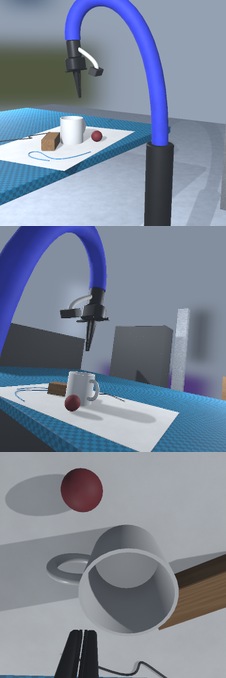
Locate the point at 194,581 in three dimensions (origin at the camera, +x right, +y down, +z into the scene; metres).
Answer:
(0.084, 0.017, 0.222)

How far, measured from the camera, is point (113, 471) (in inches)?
8.53

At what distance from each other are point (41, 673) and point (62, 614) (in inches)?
4.49

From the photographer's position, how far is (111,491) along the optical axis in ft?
0.735

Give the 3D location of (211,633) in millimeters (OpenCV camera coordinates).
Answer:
(131, 91, 286)

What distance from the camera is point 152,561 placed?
24.7 cm

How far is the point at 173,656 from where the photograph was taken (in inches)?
11.93

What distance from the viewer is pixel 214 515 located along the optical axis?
0.751ft

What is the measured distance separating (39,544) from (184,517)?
0.166 metres

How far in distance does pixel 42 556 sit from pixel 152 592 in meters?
0.133

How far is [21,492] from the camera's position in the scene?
22.8 cm

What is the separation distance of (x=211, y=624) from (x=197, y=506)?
0.505ft

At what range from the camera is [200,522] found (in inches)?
9.15

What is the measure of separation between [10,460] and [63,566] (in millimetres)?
122

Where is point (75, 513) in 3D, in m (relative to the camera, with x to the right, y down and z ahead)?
(-0.041, -0.057, 0.234)

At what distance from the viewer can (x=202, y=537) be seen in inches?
9.37

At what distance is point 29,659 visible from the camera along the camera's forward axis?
31.6 centimetres
